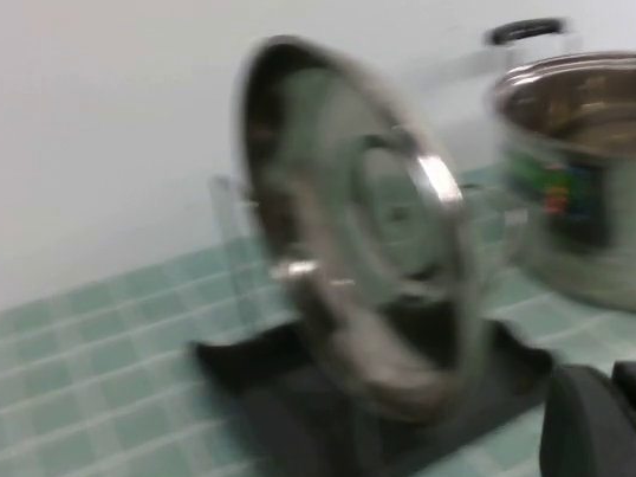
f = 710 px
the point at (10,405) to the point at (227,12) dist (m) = 0.340
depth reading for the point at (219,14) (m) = 0.575
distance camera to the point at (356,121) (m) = 0.407
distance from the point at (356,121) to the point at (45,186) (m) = 0.301
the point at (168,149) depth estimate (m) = 0.613
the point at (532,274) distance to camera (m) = 0.587
